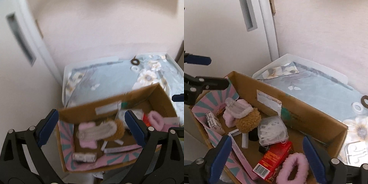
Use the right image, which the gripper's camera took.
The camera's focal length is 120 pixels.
Between the floral cloth seen at (x=324, y=94) and the spot at pixel (x=268, y=142), how far is it (inches)? That's roughly 8.5 inches.
Depth to the floral cloth seen at (x=324, y=94), please. Report lengths in inches. Somewhere near 12.8 inches.
Which would the camera see as farther away: the spot at pixel (x=249, y=67) or the spot at pixel (x=311, y=80)? The spot at pixel (x=249, y=67) sits farther back.
How far away from the viewer does the spot at pixel (x=268, y=142) sit (inches)? Roughly 7.8 inches from the viewpoint.
